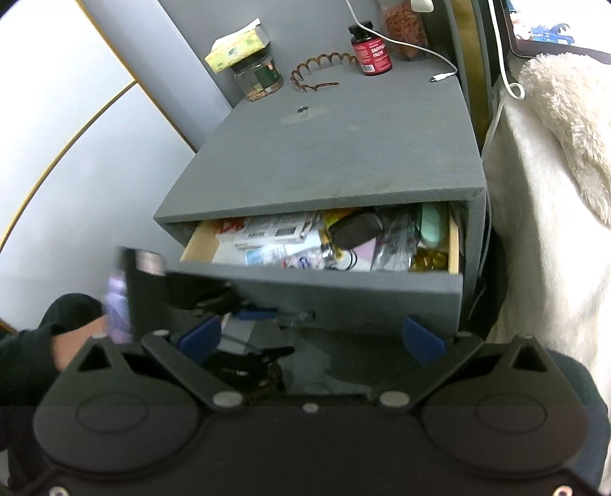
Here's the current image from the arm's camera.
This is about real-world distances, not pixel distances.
The distance from the spot at pixel (135,218) to the spot at pixel (349,73) is 521 mm.
The spot at pixel (135,218) lies at roughly 525 mm from the camera.
The direct distance between the spot at pixel (215,132) and the spot at pixel (372,168) works out to 412 mm.
The range from the camera to the spot at pixel (246,190) is 347 mm.
In this image, the depth of the spot at pixel (110,68) is roughly 396 mm.
The estimated distance from the spot at pixel (110,68) to the spot at pixel (320,29) is 458 mm.
The estimated depth of the spot at pixel (349,73) from the camera is 435 mm.
The depth of the spot at pixel (320,29) is 447 mm.
